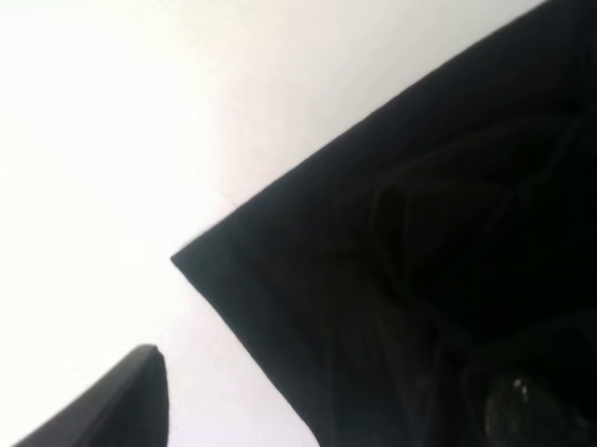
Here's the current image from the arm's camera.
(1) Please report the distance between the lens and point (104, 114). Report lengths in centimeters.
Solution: I'd estimate 16.9 cm.
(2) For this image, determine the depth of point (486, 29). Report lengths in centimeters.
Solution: Somewhere near 15.5 cm.
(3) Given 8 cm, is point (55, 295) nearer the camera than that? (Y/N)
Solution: N
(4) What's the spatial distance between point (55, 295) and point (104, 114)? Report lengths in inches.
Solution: I'd say 2.5 in.
